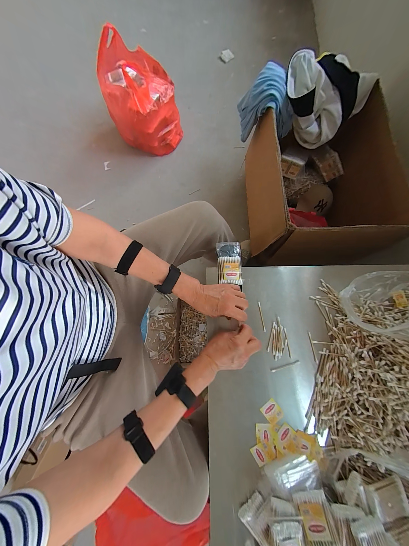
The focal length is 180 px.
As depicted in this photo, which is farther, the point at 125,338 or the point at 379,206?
the point at 379,206

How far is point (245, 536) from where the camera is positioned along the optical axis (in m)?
0.366

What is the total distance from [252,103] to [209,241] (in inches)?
24.39

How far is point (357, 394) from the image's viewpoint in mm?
376

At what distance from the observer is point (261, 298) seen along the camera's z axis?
0.454m

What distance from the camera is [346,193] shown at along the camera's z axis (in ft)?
2.872

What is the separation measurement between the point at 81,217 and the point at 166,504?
0.549 metres

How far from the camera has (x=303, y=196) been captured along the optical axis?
0.914 m

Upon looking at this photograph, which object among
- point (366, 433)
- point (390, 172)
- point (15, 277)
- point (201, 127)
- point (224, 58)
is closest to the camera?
point (15, 277)

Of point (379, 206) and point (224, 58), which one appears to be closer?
point (379, 206)

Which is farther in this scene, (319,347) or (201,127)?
(201,127)

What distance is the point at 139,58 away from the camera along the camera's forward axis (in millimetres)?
924

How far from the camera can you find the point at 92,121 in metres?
1.236

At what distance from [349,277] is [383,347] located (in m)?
0.166

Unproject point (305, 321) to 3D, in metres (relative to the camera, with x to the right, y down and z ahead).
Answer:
(0.254, 0.122, 0.446)

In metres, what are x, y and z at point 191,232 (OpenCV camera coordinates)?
(-0.035, -0.107, 0.465)

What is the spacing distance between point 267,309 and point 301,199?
760 millimetres

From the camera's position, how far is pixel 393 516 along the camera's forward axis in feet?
1.040

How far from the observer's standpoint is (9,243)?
7.46 inches

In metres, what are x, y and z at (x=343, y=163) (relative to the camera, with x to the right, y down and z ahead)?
(0.644, -0.508, 0.819)

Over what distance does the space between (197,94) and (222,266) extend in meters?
1.351

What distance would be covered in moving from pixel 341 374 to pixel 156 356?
0.742 meters

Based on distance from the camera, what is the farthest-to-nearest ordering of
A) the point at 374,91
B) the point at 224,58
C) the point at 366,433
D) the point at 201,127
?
the point at 224,58 → the point at 201,127 → the point at 374,91 → the point at 366,433
